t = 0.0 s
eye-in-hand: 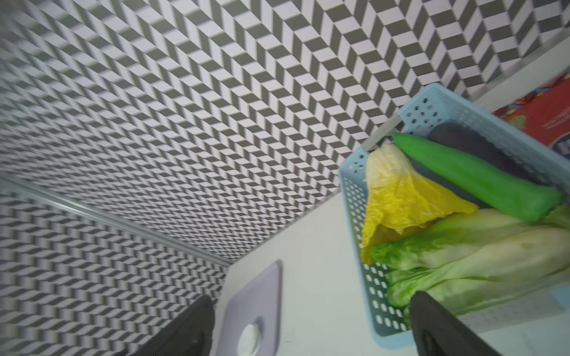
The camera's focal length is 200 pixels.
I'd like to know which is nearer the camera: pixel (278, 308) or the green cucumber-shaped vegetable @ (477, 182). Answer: green cucumber-shaped vegetable @ (477, 182)
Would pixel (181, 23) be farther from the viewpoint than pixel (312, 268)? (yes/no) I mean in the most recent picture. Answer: No.
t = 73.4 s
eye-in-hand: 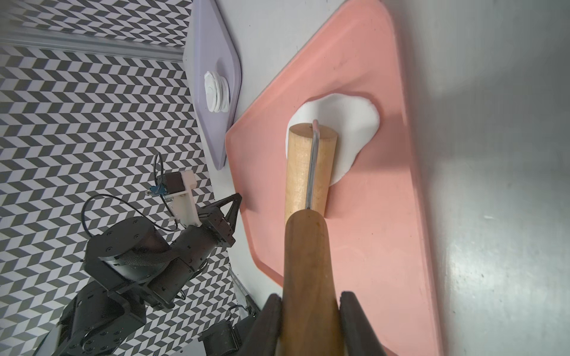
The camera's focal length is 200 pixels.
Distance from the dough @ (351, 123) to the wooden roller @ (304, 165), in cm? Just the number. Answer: 5.0
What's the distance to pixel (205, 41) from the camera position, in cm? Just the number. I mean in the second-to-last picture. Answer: 31.4
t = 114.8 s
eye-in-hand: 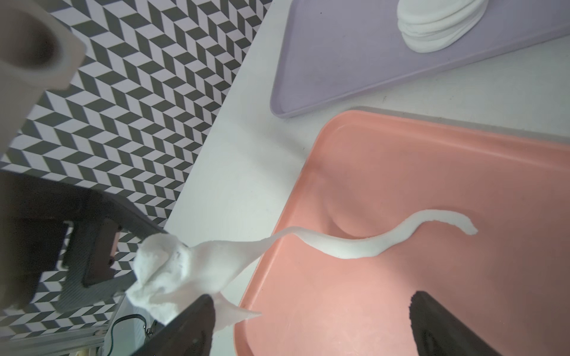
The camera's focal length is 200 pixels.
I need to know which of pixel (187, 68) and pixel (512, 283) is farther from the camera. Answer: pixel (187, 68)
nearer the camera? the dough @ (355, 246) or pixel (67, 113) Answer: dough @ (355, 246)
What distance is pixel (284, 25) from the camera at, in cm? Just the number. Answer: 35.7
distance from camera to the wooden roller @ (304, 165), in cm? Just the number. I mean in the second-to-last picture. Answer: 15.9
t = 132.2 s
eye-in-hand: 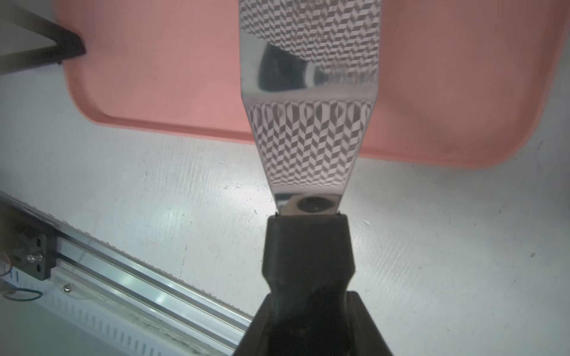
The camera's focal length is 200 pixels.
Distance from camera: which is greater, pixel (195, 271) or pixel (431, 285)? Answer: pixel (195, 271)
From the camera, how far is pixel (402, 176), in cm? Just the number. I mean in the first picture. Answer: 25.1
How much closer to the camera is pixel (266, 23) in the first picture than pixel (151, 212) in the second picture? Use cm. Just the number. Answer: 38.3
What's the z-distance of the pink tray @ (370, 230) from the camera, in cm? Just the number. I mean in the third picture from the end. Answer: 17.9
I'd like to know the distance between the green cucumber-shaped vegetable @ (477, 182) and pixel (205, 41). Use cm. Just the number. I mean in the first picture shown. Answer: 40.1
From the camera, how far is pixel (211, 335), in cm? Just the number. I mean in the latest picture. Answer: 23.0
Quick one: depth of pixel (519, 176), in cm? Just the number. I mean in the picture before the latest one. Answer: 11.9
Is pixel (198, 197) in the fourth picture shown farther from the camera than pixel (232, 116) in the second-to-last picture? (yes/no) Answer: No.
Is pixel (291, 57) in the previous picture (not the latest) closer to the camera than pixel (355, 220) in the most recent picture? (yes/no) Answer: No.
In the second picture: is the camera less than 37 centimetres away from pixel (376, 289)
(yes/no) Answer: Yes.
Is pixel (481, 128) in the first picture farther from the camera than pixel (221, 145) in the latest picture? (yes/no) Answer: Yes.
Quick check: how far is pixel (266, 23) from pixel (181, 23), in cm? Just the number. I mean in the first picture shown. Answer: 12.9
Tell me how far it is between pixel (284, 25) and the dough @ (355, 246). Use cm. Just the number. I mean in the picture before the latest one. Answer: 37.5
